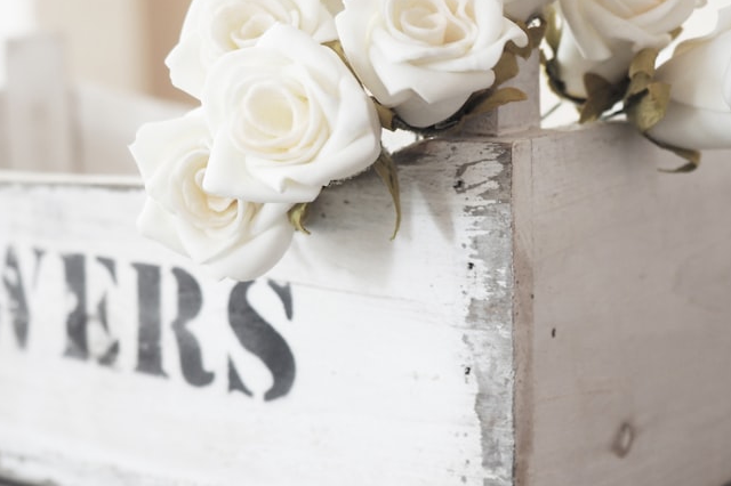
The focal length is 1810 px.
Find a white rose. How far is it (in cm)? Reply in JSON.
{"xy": [427, 33], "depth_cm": 55.5}
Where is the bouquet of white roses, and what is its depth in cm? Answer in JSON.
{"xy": [440, 51], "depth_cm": 55.4}
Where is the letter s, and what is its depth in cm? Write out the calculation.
Location: (262, 340)
Edge pixels: (248, 281), (274, 398)
Size in the image = sqrt((274 - 248)**2 + (398 - 281)**2) = 120 px
Actual size ~ 4.3 cm
Distance = focal length * actual size / size in the image = 1810 * 4.3 / 120 = 64.9 cm
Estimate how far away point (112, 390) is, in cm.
68.9
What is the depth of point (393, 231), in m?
0.599
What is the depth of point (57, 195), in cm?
68.8
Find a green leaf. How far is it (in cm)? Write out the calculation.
Location: (391, 183)
Edge pixels: (383, 148), (398, 234)
Size in the image = sqrt((398 - 383)**2 + (234 - 148)**2) = 87 px
Actual size ~ 2.8 cm
Distance = focal length * actual size / size in the image = 1810 * 2.8 / 87 = 58.3 cm
